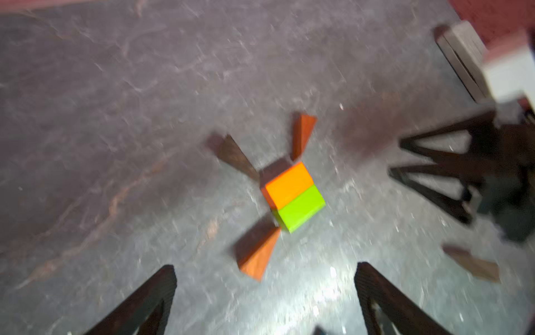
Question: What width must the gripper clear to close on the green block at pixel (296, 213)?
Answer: That'd be about 3 centimetres.

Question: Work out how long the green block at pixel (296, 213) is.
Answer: Roughly 6 centimetres at its longest.

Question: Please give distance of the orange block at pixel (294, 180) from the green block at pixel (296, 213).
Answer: Approximately 4 centimetres.

